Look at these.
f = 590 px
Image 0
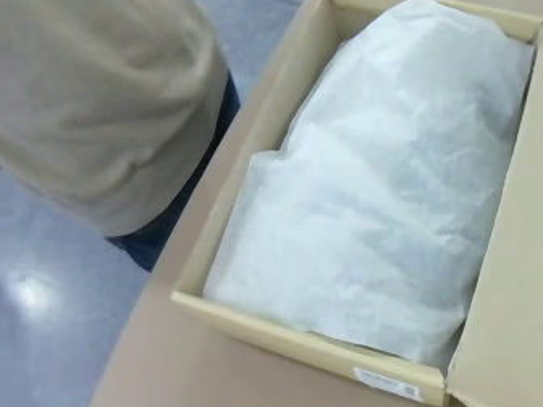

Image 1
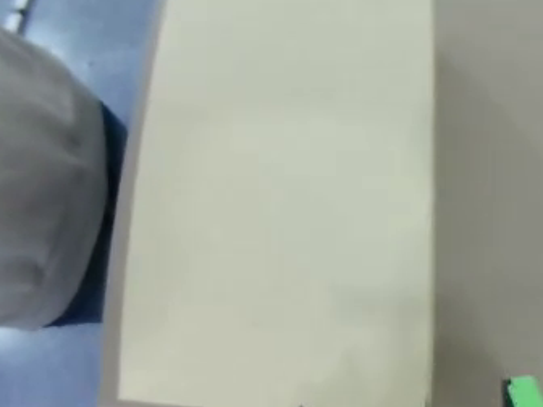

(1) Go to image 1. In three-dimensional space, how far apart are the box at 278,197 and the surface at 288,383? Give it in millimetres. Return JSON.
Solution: {"value_mm": 125}
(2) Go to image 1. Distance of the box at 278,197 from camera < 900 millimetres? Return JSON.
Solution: {"value": true}
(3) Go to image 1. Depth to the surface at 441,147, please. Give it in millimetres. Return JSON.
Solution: {"value_mm": 503}
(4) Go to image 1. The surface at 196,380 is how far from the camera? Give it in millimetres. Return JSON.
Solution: {"value_mm": 383}
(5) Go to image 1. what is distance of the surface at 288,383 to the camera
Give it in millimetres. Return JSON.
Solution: {"value_mm": 368}
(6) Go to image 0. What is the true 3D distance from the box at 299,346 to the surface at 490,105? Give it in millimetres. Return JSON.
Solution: {"value_mm": 270}
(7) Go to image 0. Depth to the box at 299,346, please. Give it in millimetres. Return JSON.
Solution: {"value_mm": 400}
